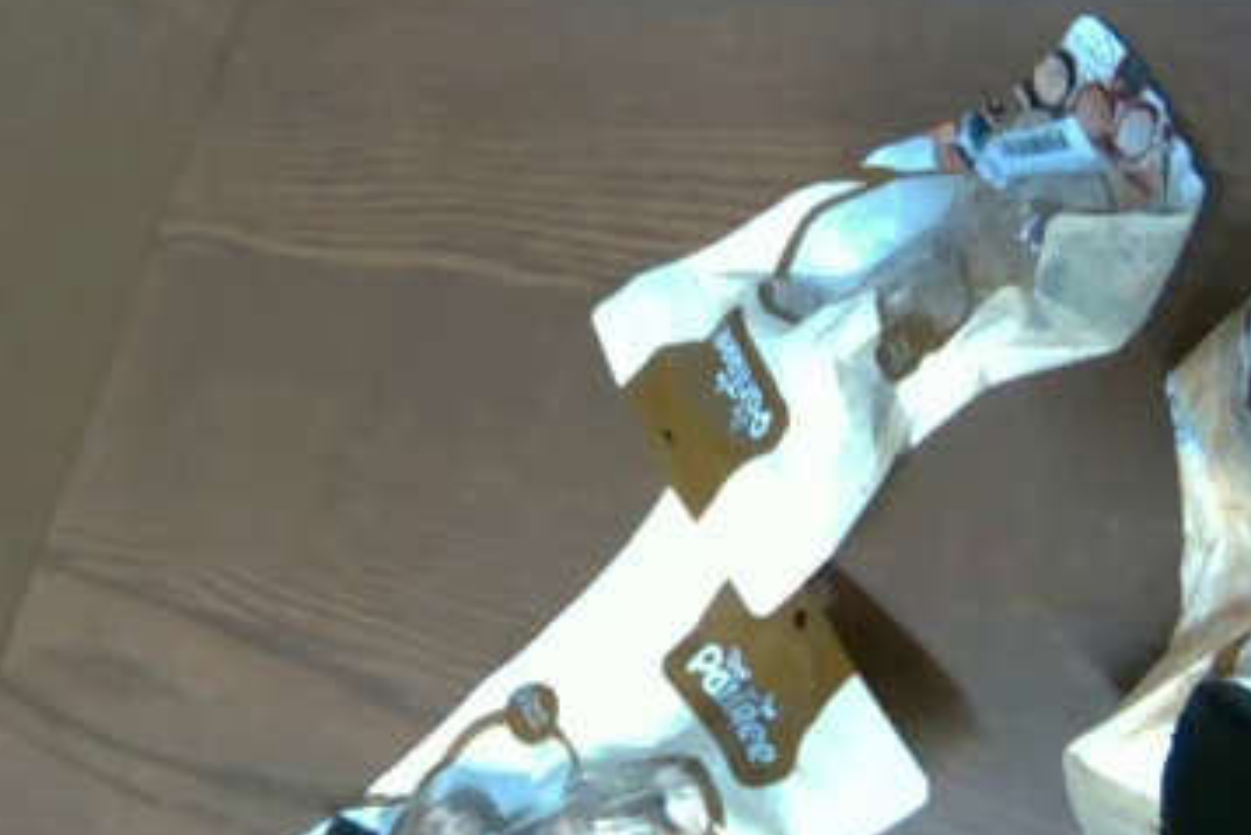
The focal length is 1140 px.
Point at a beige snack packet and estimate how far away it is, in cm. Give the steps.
Location: (948, 270)
Opposite edges: (666, 465), (1189, 161)
Span in the image = √((1189 - 666)² + (465 - 161)²) = 605 px
Real span ≈ 20.5 cm
Distance = focal length · real span / span in the image = 1140 · 20.5 / 605 = 38.6 cm
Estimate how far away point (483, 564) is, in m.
0.484
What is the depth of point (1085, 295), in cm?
36.6
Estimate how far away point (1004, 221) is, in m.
0.377
